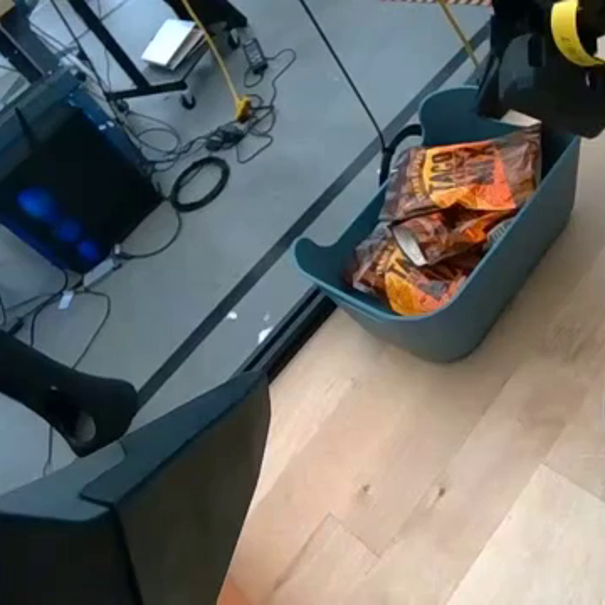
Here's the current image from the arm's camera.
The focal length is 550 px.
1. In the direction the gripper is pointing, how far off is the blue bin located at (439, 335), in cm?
22.2 cm
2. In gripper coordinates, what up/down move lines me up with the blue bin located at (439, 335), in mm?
down 79 mm
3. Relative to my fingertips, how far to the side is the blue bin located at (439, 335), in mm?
right 25 mm
